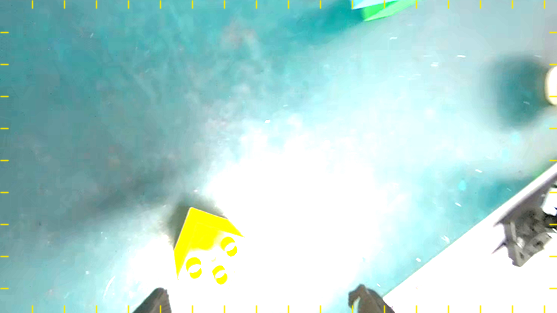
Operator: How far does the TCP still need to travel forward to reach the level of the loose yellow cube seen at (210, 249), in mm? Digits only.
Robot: 45
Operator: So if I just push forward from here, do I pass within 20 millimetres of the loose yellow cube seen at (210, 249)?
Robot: No.
